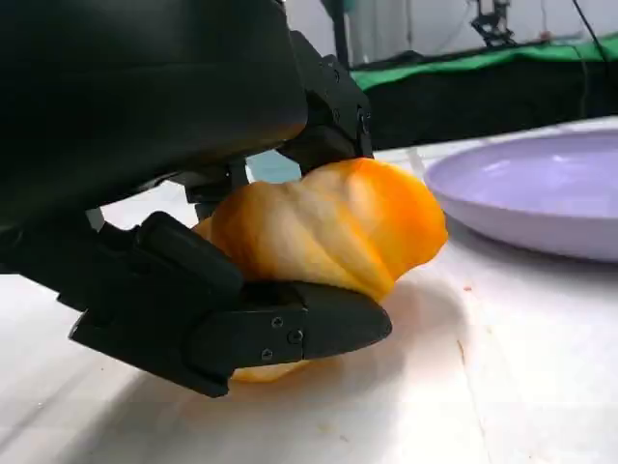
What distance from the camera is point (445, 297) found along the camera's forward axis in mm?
162

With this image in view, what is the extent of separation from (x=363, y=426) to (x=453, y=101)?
82.1 cm

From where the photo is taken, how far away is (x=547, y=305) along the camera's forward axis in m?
0.144

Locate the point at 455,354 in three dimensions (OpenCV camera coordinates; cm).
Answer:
(4.8, 4.1, 12.8)

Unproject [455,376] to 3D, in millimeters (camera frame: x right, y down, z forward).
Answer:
(44, 45, 119)

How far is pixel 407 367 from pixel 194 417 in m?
0.071

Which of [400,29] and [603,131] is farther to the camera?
[400,29]

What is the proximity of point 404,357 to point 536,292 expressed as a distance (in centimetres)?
6.6

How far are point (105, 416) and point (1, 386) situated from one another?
5.8 centimetres

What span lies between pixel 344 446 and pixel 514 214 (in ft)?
0.375

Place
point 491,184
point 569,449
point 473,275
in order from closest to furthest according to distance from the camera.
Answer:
1. point 569,449
2. point 473,275
3. point 491,184

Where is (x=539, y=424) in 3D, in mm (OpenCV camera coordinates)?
(59, 50, 98)

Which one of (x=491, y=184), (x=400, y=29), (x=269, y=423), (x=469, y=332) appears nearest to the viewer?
(x=269, y=423)

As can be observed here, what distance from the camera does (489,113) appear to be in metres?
0.782

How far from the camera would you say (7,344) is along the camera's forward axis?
17.9 cm

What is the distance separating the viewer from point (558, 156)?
27.0 centimetres

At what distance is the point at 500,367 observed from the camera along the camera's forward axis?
119mm

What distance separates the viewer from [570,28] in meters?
1.602

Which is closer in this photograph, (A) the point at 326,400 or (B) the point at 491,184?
(A) the point at 326,400

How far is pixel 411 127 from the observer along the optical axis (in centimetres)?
84.4

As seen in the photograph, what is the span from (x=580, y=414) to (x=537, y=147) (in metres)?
0.230

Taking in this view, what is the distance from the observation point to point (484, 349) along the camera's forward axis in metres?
0.128
